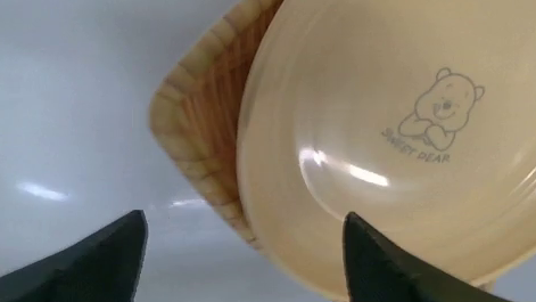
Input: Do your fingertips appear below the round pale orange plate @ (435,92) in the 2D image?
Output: Yes.
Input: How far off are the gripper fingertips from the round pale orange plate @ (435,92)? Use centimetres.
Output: The distance separating the round pale orange plate from the fingertips is 11.2 cm.
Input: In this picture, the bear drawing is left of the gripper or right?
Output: To grasp the bear drawing, the jaws have to slide right.
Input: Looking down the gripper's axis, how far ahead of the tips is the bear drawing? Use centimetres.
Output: The forward offset of the bear drawing from the gripper's fingertips along the tool axis is 7.0 cm.
